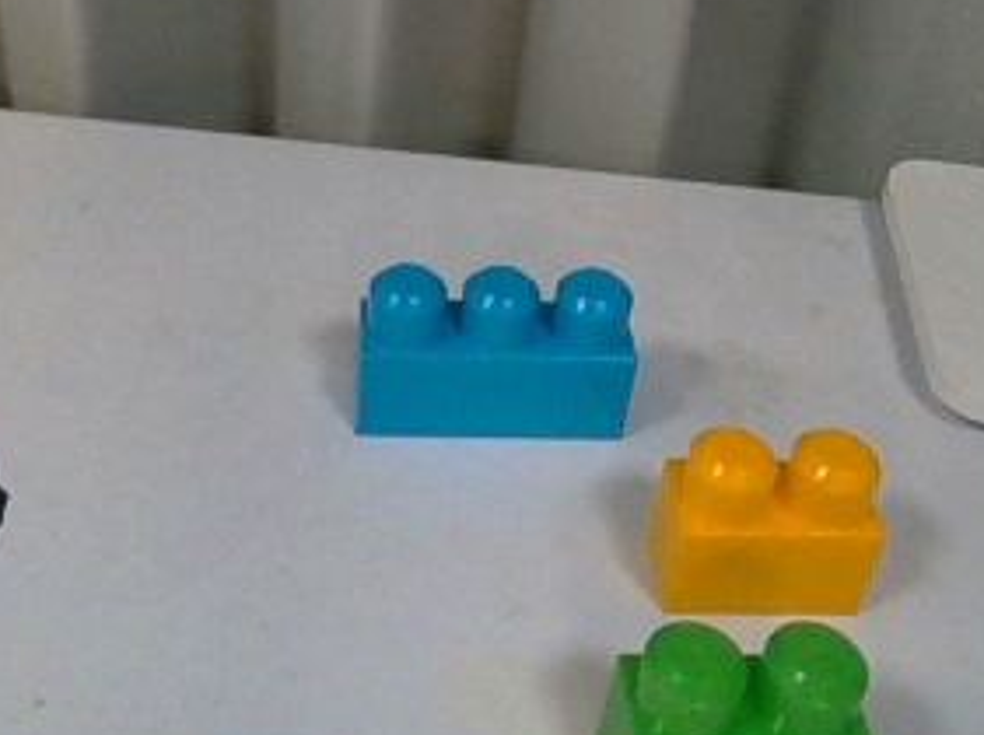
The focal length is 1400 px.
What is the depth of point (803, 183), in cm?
75.2
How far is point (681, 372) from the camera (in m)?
0.548
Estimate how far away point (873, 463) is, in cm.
42.6
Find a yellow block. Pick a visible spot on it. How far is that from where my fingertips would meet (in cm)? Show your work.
Where the fingertips would meet: at (549, 442), depth ≈ 10.2 cm
Yellow block: at (768, 523), depth ≈ 42.5 cm
Ahead = object depth - fingertip depth = 42.5 - 10.2 = 32.3 cm
Right of the fingertips ≈ 10.0 cm
Down from the fingertips ≈ 8.4 cm
Distance = sqrt(ahead^2 + right^2 + down^2) = sqrt(32.3^2 + 10.0^2 + 8.4^2) = 34.8 cm
